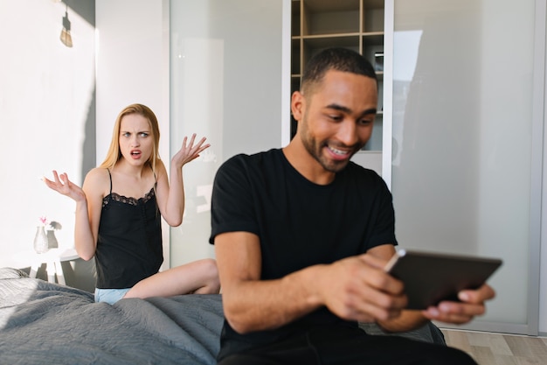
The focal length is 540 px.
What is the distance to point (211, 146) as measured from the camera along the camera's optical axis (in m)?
3.63

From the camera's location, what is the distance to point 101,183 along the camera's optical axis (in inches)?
91.4

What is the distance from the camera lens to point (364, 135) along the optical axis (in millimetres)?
1289

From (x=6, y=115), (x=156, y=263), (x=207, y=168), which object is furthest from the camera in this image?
(x=207, y=168)

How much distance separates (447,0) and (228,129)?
5.22 ft

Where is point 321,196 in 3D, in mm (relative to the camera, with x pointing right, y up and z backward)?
(120, -35, -1347)

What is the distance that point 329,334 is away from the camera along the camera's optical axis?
1.22 meters

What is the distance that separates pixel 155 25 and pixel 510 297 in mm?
2970

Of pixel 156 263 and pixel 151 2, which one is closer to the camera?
pixel 156 263

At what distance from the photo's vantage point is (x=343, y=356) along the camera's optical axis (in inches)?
44.1

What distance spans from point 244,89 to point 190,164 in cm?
63

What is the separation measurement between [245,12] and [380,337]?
9.27 ft

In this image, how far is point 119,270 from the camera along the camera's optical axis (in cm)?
225

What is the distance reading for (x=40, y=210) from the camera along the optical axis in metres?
3.46

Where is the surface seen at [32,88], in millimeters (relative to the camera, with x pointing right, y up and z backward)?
(-1507, 585, -3350)

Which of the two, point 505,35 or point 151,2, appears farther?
point 151,2

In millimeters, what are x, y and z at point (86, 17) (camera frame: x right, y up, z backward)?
(-1351, 1190, -3855)

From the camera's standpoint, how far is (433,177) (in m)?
3.27

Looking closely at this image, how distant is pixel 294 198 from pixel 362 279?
439mm

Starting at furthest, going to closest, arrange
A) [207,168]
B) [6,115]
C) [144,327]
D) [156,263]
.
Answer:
[207,168] > [6,115] > [156,263] > [144,327]

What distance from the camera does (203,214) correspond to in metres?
3.71

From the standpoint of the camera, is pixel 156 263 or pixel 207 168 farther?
pixel 207 168

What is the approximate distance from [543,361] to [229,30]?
2.71 meters
